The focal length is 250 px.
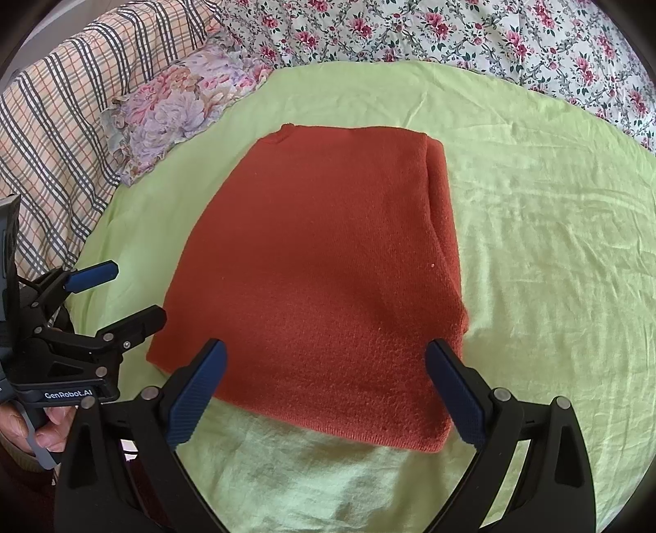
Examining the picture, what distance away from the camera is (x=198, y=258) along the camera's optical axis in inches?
7.54

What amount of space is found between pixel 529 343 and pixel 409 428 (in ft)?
0.33

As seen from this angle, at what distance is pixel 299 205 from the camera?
19.0cm

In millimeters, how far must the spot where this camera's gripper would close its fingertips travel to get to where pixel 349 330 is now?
15

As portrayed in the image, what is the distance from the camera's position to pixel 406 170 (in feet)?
0.60

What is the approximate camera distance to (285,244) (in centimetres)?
17.4

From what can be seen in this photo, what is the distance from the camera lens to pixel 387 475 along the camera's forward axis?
111mm

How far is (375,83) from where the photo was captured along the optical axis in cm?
32.2

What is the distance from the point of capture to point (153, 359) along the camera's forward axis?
0.15m

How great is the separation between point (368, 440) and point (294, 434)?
51mm

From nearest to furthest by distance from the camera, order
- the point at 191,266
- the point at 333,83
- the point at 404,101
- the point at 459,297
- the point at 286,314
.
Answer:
the point at 459,297
the point at 286,314
the point at 191,266
the point at 404,101
the point at 333,83

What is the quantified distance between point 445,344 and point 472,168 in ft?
0.72

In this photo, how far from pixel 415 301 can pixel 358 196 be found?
0.09 m

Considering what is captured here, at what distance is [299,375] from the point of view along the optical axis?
0.13m

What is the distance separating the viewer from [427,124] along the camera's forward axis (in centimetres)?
26.3

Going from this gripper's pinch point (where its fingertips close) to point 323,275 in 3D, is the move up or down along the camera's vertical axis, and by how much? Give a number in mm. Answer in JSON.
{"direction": "up", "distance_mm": 34}

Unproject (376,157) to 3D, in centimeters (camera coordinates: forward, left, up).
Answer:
(20.1, -4.5, 10.0)

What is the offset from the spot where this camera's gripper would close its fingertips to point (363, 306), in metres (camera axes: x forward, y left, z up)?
(0.011, -0.021, 0.017)

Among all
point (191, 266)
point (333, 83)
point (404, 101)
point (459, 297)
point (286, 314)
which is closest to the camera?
point (459, 297)

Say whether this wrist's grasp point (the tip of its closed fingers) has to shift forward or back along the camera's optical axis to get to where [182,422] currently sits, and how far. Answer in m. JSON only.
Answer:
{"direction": "back", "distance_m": 0.067}

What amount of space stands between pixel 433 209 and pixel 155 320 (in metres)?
0.18

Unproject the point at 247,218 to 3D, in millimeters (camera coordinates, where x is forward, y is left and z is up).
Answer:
(197, 64, 44)

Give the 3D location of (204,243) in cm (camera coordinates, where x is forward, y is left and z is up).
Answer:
(19.8, 10.3, 2.4)

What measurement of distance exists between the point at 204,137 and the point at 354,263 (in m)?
0.46

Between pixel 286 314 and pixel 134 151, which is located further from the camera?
pixel 134 151

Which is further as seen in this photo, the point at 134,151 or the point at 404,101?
the point at 134,151

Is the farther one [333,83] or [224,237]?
[333,83]
